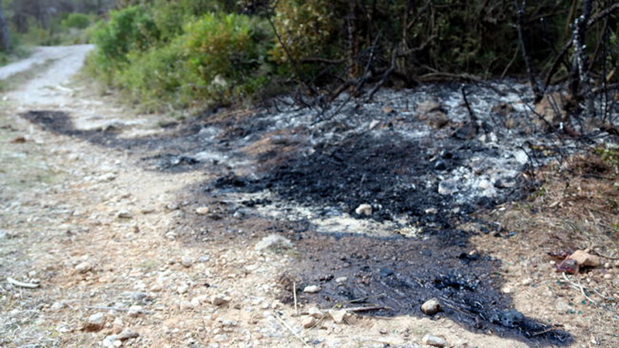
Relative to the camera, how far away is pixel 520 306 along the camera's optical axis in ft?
7.14

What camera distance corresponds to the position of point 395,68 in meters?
5.66

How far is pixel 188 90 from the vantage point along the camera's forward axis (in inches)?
281

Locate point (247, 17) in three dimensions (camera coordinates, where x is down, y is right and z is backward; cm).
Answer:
(-252, -99, -754)

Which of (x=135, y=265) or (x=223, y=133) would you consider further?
(x=223, y=133)

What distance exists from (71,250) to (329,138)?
8.40 ft

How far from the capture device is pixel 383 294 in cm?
231

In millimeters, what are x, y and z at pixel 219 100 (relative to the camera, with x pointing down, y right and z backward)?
(-1053, -1298, -6758)

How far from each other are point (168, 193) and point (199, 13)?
237 inches

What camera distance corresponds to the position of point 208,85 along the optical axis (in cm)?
683

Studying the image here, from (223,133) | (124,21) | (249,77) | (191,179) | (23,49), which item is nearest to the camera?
(191,179)

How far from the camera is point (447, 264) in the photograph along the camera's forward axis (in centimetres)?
259

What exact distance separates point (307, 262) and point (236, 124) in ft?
11.5

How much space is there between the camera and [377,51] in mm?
5828

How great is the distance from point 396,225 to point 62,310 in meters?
1.97

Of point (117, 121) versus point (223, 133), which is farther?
point (117, 121)

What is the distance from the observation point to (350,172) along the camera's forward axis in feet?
12.8

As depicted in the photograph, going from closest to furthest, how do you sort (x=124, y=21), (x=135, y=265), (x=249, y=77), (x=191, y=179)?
(x=135, y=265) → (x=191, y=179) → (x=249, y=77) → (x=124, y=21)

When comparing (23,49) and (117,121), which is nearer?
(117,121)

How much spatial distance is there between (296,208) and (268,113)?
8.63 feet

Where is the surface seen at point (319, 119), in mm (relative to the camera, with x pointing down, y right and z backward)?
(-587, 112, -5047)

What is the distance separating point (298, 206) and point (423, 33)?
3.86m

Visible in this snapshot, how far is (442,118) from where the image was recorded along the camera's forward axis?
15.0 feet
